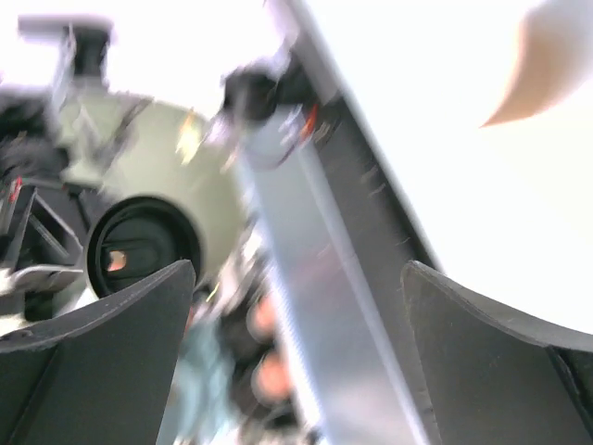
The spot at pixel 487,226 and the spot at pixel 3,262: which one is nearer to the camera?
the spot at pixel 3,262

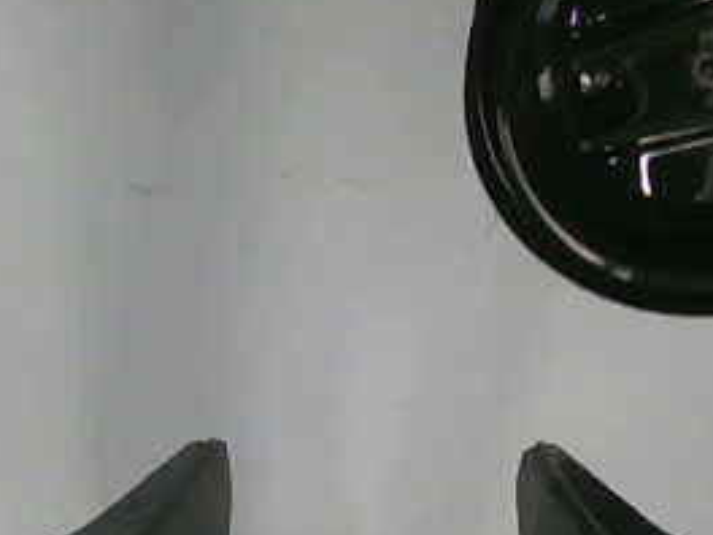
The spot at pixel 355,444 and the spot at pixel 600,533: which one is nearer to the camera?
the spot at pixel 600,533

